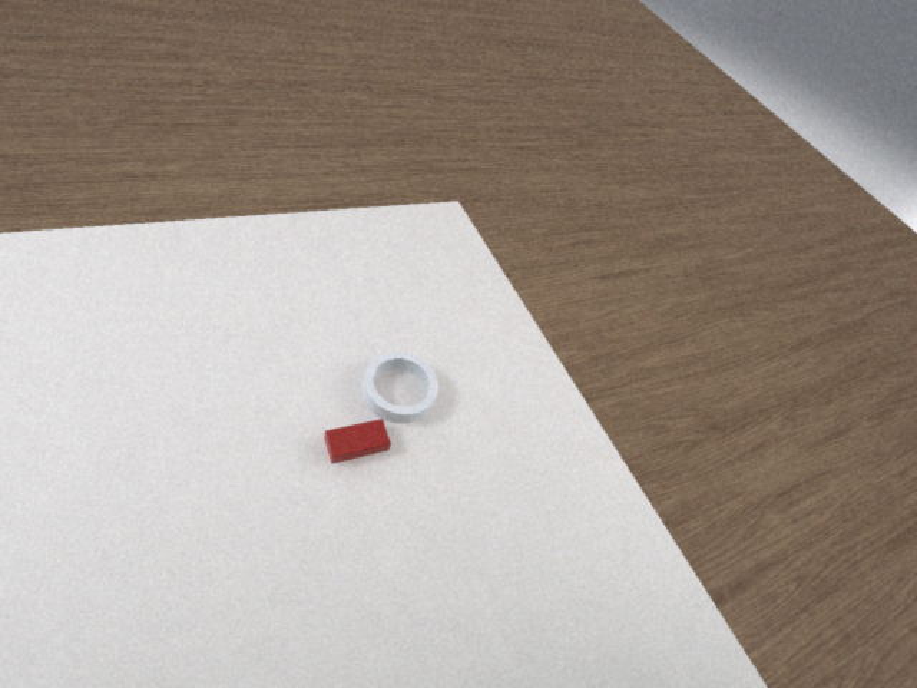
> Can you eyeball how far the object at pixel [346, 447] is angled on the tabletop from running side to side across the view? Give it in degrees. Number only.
22
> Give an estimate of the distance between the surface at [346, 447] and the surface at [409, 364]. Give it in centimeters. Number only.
15.6
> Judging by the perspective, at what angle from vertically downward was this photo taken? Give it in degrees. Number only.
42
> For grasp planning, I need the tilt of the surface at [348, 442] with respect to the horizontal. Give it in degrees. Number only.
0
